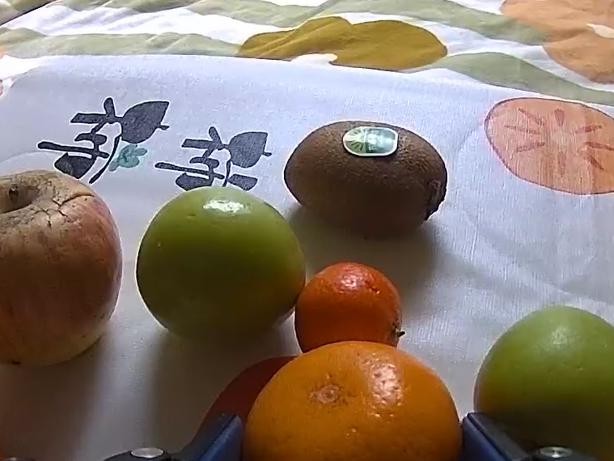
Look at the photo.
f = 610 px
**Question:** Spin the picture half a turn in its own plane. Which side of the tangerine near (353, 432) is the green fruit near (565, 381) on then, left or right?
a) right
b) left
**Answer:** b

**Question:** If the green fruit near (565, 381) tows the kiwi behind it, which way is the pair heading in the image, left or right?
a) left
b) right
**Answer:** b

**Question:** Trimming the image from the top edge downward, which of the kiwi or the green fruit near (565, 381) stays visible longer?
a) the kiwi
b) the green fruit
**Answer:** b

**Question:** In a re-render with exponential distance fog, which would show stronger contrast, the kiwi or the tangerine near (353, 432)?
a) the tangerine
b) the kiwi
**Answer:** a

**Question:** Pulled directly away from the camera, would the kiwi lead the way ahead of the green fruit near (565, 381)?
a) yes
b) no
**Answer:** a

